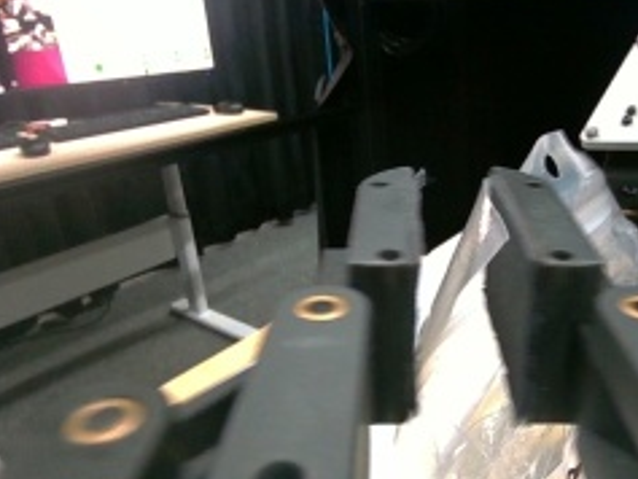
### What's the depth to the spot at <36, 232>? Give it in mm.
2198

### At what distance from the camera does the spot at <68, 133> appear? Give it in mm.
1586

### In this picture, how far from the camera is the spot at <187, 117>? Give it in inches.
68.2

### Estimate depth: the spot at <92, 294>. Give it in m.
2.351

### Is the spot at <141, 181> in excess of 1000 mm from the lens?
Yes

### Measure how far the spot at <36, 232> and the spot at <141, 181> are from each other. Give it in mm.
414

